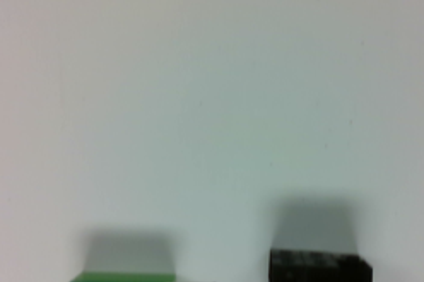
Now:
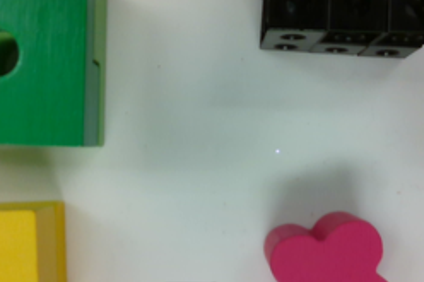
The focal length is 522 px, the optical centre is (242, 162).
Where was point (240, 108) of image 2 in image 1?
out of view
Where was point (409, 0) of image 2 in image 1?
out of view
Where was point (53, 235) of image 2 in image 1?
out of view
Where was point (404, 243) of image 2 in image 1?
out of view
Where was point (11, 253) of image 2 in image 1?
out of view
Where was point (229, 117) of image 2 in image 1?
out of view
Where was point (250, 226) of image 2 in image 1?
out of view
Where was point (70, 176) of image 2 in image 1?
out of view
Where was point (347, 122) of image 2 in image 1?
out of view
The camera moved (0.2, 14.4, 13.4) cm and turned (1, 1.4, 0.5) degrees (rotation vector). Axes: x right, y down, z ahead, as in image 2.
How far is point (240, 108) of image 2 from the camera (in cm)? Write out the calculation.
Match in image 1: out of view, so can't triangulate
Depth ~ 20.6 cm
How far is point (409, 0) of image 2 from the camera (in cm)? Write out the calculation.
Match in image 1: out of view, so can't triangulate
Depth ~ 17.0 cm
